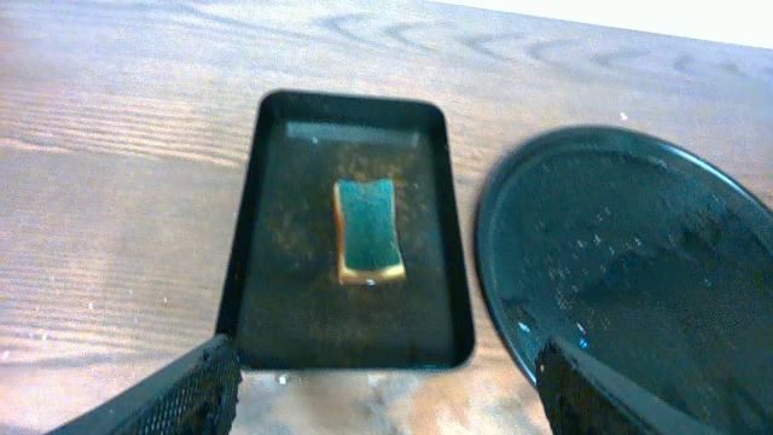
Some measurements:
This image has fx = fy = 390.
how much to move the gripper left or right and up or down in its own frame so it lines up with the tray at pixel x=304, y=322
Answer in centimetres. Left 6.6 cm, down 13.9 cm
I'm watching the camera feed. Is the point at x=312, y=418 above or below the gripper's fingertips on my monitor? Below
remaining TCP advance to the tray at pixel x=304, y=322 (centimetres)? Roughly 17.3 cm
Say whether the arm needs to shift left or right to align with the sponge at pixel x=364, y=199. Left
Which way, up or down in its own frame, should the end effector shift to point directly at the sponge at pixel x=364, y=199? Down
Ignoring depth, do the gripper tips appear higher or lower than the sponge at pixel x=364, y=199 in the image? Lower
